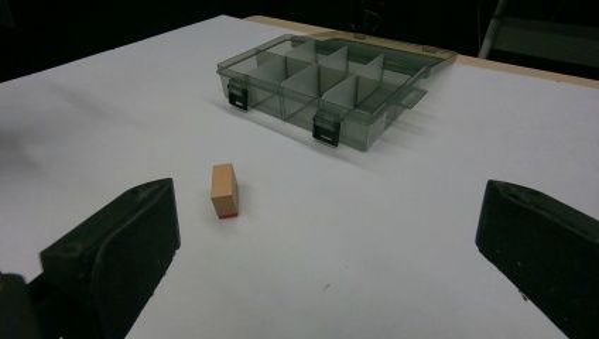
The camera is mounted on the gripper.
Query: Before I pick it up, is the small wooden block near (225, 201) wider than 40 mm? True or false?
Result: False
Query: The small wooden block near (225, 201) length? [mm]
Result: 41 mm
